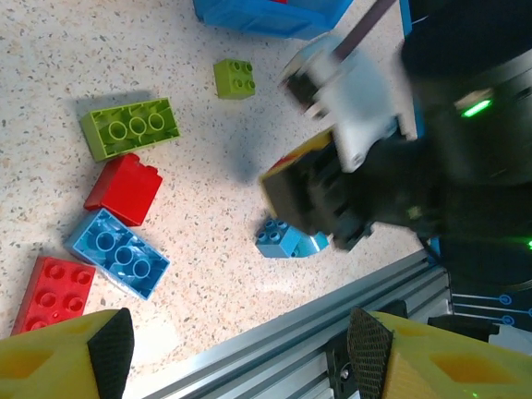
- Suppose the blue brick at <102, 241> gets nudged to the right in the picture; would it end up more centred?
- yes
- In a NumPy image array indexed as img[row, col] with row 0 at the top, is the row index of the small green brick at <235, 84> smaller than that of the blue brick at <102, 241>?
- yes
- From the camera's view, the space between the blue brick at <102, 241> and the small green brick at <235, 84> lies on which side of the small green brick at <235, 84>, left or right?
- left
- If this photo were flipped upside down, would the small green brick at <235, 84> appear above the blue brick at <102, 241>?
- no
